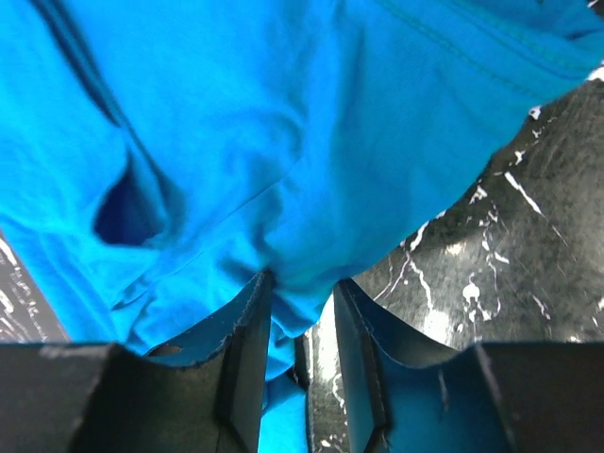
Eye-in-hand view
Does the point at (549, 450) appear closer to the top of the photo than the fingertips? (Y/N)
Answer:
N.
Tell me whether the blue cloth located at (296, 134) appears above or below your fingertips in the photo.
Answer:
The blue cloth located at (296, 134) appears above the fingertips in the photo.
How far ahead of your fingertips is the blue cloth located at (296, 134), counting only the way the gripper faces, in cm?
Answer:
2.2 cm along the approach axis.
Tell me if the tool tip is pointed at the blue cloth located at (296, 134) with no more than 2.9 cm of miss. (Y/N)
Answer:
N
